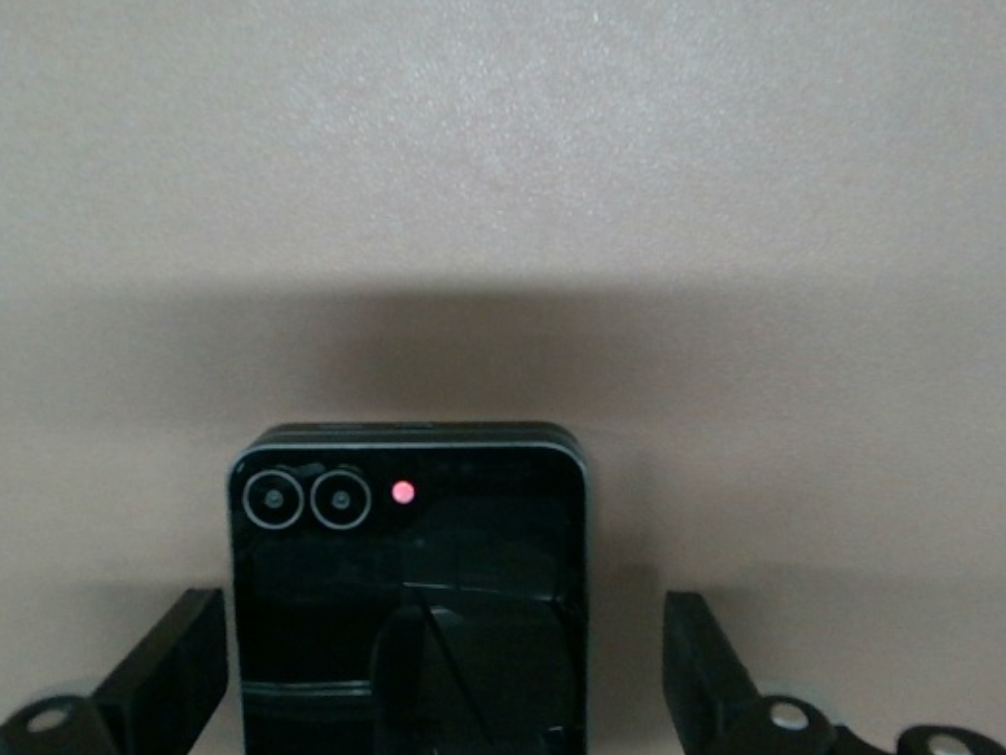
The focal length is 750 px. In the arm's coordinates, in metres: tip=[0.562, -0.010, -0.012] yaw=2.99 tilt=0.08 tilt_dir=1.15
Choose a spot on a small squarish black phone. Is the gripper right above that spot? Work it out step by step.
Small squarish black phone: at (411, 598)
Spot straight below the gripper: (446, 609)
Error right in the picture ≈ -0.004 m
Error up in the picture ≈ 0.017 m
Picture right, in the arm's axes = (cos(yaw), sin(yaw)) = (cos(2.99), sin(2.99)) = (-0.989, 0.151)
Picture up, in the arm's axes = (-sin(yaw), cos(yaw)) = (-0.151, -0.989)
Move = error right × picture right + error up × picture up = -0.004 × (-0.989, 0.151) + 0.017 × (-0.151, -0.989) = (0.001, -0.017) m
New position = tip + move = (0.562, -0.010) + (0.001, -0.017) = (0.563, -0.027) m
Length of the move = √(0.001² + (-0.017)²) = 0.017 m
Lined up (within 0.02 m)? 0.017 < 0.02, so yes
